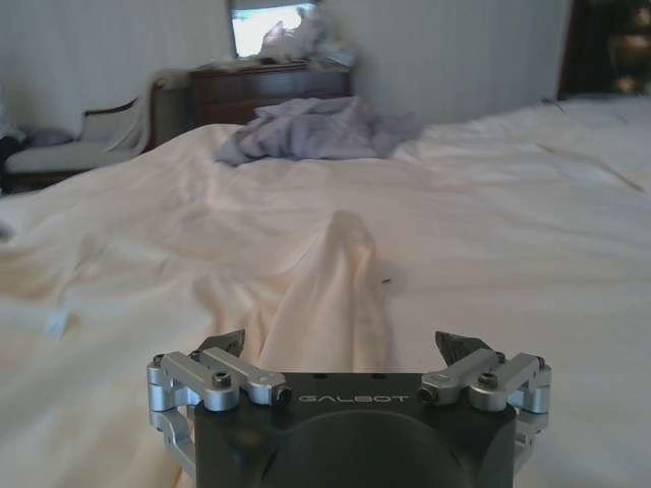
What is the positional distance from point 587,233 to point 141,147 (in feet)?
9.58

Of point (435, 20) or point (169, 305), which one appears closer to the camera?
point (169, 305)

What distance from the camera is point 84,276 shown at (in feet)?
1.33

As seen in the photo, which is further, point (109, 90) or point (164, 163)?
point (109, 90)

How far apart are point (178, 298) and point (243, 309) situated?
0.215ft

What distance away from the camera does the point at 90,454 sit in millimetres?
220

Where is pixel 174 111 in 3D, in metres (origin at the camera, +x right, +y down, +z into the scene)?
(-1.072, -0.983, 2.902)

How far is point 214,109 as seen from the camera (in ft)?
9.51

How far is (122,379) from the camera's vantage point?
0.27 metres

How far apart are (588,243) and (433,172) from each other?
0.35 m

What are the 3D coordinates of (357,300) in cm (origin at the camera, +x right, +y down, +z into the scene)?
(3.1, 4.7, 34.3)

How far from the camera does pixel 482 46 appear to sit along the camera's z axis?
118.09 inches

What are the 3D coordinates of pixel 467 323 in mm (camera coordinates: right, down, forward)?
(109, 59, 297)

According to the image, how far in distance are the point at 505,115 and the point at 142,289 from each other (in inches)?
52.78

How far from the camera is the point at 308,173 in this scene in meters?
0.74

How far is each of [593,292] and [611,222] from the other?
17.2 centimetres

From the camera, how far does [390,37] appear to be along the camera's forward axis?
9.952 ft

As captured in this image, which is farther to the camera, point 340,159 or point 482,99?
point 482,99

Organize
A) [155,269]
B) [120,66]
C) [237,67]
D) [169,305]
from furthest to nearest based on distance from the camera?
[120,66]
[237,67]
[155,269]
[169,305]

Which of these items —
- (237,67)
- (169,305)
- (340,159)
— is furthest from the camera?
(237,67)

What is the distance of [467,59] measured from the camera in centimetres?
304.3

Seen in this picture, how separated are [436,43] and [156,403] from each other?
134.95 inches

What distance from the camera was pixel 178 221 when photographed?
21.49 inches
